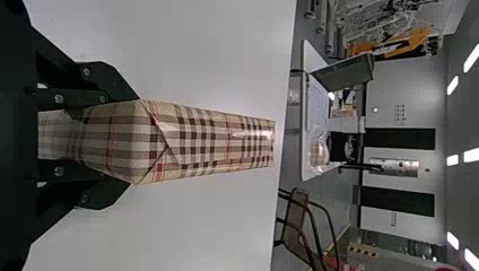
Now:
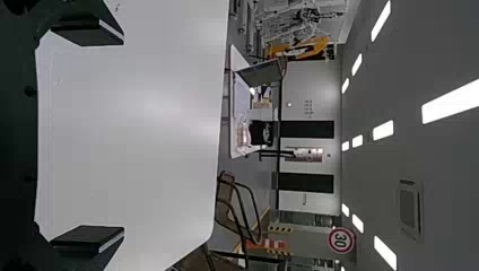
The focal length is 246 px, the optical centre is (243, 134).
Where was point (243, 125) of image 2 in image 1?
[319, 139]
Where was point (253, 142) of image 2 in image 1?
[332, 159]
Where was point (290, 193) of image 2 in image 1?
[376, 211]
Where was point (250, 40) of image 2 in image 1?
[329, 40]
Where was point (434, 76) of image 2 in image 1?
out of view
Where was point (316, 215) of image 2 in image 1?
[410, 240]
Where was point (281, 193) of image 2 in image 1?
[364, 210]
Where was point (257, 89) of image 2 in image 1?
[337, 94]
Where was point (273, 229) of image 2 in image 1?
[354, 251]
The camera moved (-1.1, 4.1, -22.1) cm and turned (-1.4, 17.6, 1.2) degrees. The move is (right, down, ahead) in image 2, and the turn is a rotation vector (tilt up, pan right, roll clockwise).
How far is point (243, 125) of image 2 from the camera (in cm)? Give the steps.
Same point in image 1: (319, 139)
Lens distortion: small
Without the rotation = (319, 139) rotated by (1.4, -17.6, -1.2) degrees = (241, 132)
Shift in y = 132 − 125 = 7 px, too small to triangulate
Estimated depth ≈ 141.3 cm
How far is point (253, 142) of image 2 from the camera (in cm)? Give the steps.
Same point in image 1: (332, 159)
Lens distortion: small
Without the rotation = (332, 159) rotated by (1.4, -17.6, -1.2) degrees = (253, 151)
Shift in y = 151 − 142 = 9 px, too small to triangulate
Estimated depth ≈ 173.9 cm
